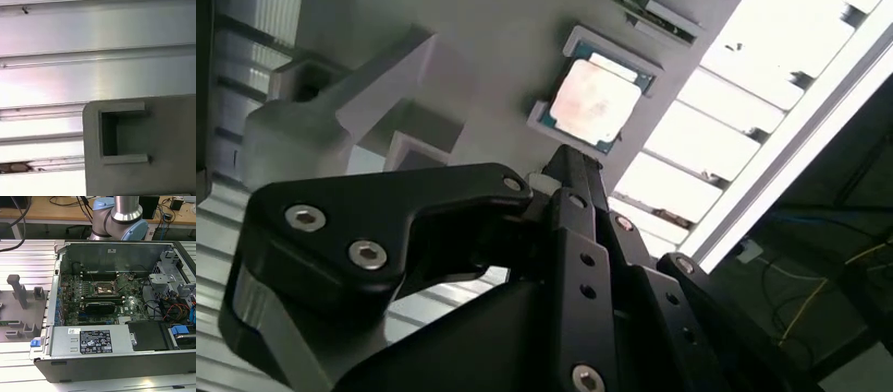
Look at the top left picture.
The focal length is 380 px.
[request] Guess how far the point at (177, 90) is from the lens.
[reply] 282 mm
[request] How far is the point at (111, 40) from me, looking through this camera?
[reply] 297 mm
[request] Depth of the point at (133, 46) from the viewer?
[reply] 294 mm
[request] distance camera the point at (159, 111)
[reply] 277 mm
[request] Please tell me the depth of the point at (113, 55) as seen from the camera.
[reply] 296 mm
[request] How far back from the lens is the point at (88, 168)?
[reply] 279 mm
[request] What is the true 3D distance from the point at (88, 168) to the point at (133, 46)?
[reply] 98 mm
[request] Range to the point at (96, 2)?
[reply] 305 mm
